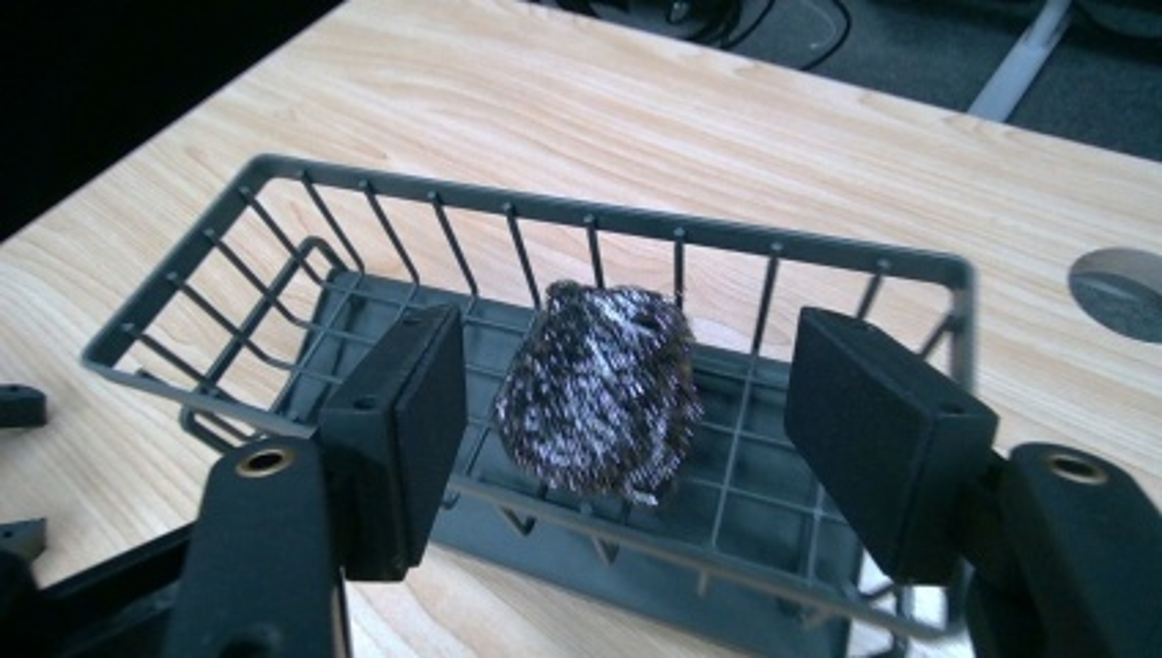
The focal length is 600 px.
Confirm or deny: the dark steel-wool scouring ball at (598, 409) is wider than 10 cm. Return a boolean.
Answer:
false
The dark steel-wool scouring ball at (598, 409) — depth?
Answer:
5.7 in
